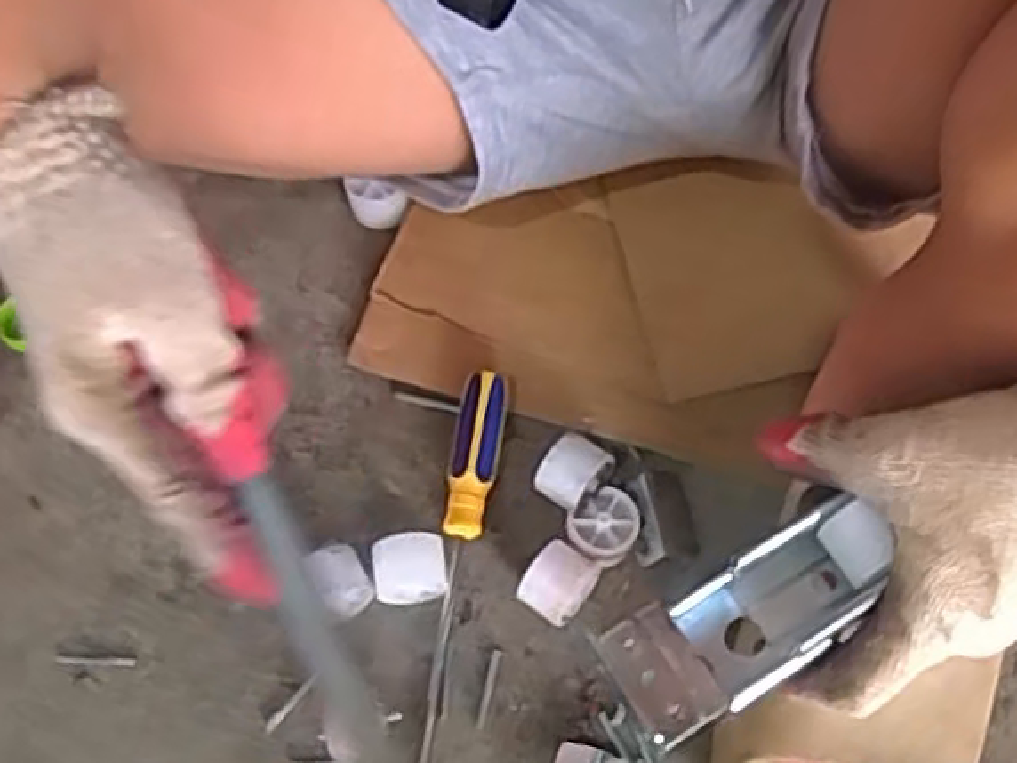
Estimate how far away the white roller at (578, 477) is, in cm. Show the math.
Endpoints: (593, 441), (548, 501)
True size ≈ 3.7 cm
Size in pixels = √((593 - 548)² + (501 - 441)²) = 75 px
Focal length ≈ 1110 px
Depth = focal length · true size / size in pixels = 1110 · 3.7 / 75 = 54.8 cm
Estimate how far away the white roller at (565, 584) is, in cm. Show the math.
Endpoints: (579, 552), (535, 615)
True size ≈ 3.7 cm
Size in pixels = √((579 - 535)² + (615 - 552)²) = 77 px
Depth = focal length · true size / size in pixels = 1110 · 3.7 / 77 = 53.3 cm
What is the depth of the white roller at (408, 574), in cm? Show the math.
Endpoints: (369, 569), (448, 569)
True size ≈ 3.8 cm
Size in pixels = 448 - 369 = 79 px
Depth = focal length · true size / size in pixels = 1110 · 3.8 / 79 = 53.4 cm
